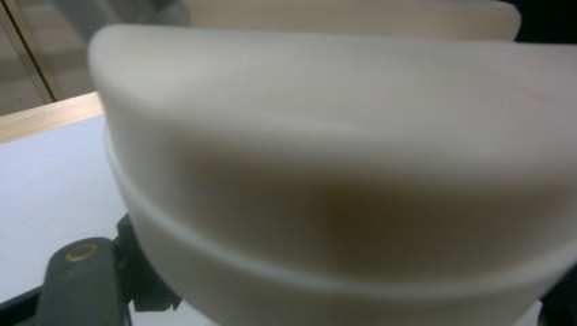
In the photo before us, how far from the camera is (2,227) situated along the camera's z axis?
0.498ft

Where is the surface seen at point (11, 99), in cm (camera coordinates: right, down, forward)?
(-97.8, -22.5, 103.6)

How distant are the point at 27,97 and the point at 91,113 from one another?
1.098 metres

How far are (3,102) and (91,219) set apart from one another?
1258mm

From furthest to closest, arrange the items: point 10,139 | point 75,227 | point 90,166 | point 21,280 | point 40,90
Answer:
1. point 40,90
2. point 10,139
3. point 90,166
4. point 75,227
5. point 21,280

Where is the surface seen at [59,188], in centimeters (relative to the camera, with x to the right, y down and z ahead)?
(-13.8, 1.5, 17.5)

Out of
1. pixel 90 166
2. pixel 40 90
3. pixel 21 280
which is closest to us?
pixel 21 280

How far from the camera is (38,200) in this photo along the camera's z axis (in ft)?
0.548

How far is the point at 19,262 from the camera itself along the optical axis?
0.137m

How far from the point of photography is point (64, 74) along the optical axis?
44.23 inches

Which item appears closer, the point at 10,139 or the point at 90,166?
the point at 90,166

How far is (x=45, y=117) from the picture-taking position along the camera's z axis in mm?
282

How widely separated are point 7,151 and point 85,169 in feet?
0.209

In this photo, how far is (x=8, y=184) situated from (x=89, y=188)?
0.049m

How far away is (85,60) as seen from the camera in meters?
1.155

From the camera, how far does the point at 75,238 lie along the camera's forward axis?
0.485 ft

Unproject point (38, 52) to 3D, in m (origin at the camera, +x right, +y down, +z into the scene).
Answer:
(-0.884, -0.394, 1.037)

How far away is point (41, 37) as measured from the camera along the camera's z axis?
1.027 metres

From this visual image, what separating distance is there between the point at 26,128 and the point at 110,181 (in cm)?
16.0

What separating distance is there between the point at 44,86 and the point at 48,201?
124.1 cm

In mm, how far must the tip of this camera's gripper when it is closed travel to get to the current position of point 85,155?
174

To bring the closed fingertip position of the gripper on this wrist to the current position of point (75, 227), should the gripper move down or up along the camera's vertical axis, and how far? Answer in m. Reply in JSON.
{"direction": "down", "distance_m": 0.026}

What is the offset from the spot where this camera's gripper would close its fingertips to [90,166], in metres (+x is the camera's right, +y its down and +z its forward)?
(-0.140, -0.005, 0.079)

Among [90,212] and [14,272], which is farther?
[90,212]

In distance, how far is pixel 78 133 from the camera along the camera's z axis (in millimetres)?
222

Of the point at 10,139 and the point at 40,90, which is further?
the point at 40,90
